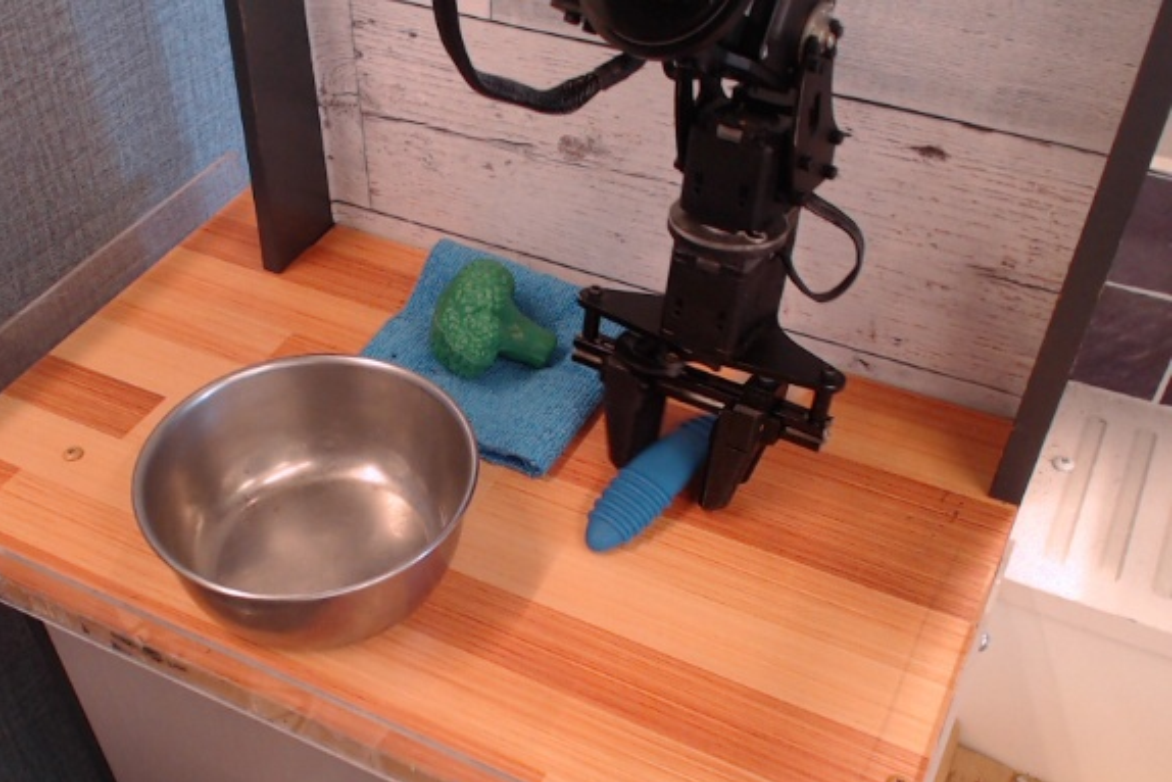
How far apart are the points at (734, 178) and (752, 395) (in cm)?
8.1
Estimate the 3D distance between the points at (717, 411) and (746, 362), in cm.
2.8
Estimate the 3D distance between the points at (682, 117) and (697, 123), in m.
0.009
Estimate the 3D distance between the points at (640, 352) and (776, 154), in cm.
9.4
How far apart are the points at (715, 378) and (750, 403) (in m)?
0.023
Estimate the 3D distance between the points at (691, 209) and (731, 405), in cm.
7.3
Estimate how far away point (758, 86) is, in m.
0.356
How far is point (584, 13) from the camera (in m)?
0.337
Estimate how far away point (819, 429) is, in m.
0.437
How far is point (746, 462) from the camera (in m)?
0.449
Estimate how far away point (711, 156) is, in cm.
40.1
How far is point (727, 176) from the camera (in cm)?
40.1
